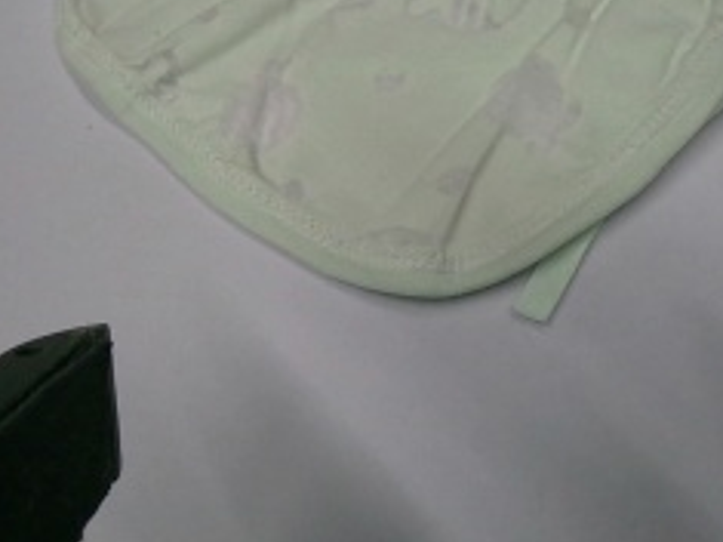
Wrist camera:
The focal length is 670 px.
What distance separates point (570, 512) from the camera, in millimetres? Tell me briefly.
Point (570, 512) appears at a camera distance of 113 millimetres.

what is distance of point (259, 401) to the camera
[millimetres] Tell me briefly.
The z-distance from the camera to point (259, 401) is 135 millimetres.

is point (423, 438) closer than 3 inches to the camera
No

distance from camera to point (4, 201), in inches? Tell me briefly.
Point (4, 201) appears at a camera distance of 7.0 inches.

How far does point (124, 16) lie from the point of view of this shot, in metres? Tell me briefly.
From where the picture was taken, point (124, 16) is about 0.205 metres away.

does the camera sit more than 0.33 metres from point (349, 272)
No

